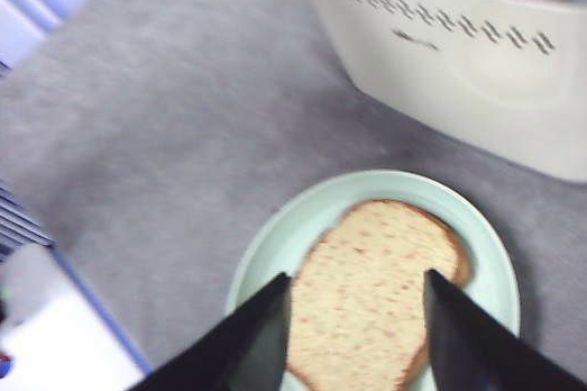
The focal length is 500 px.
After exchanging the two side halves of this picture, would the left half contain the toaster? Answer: yes
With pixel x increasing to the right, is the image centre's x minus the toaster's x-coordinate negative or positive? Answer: negative
